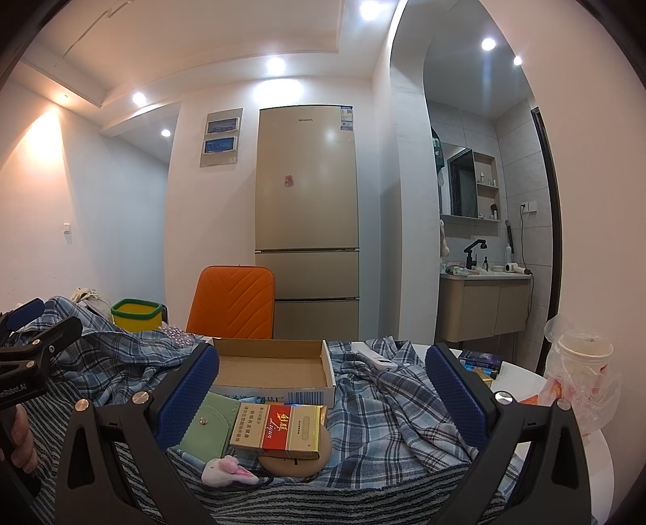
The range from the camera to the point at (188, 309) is 1738 millimeters.
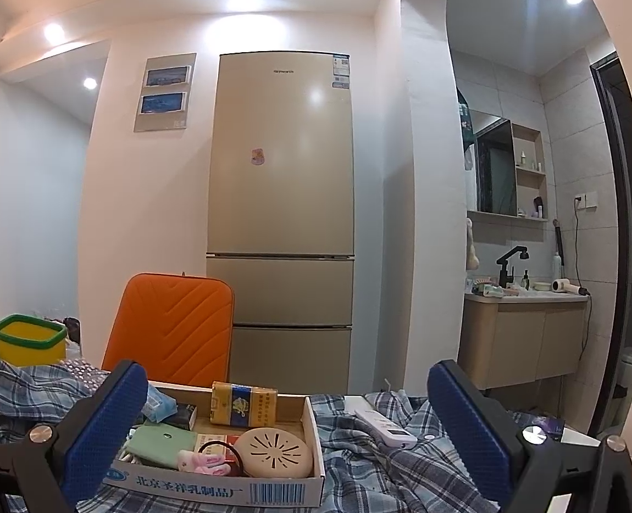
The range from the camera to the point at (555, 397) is 1553 millimeters.
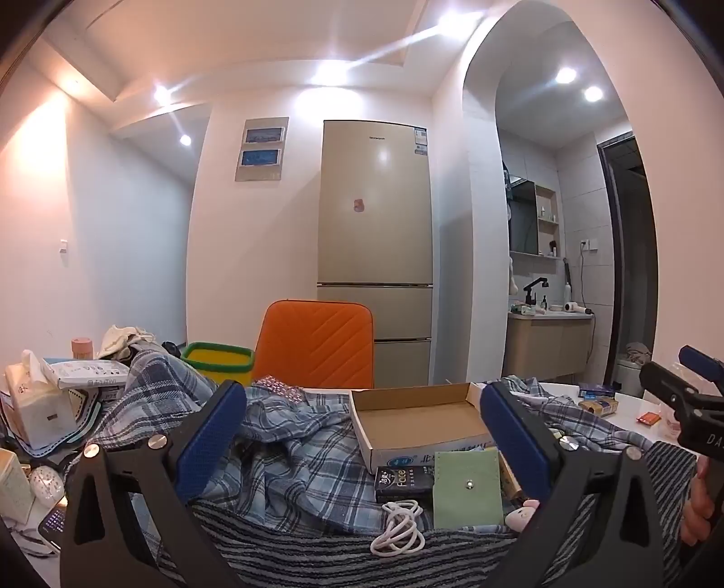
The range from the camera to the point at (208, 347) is 491 millimeters.
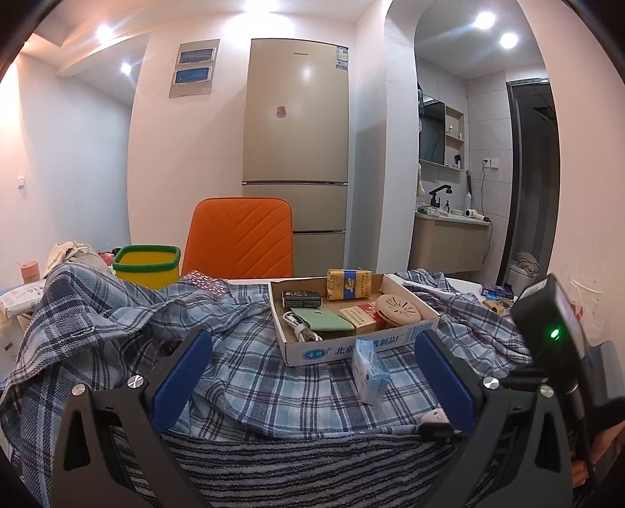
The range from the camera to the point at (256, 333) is 338 millimeters.
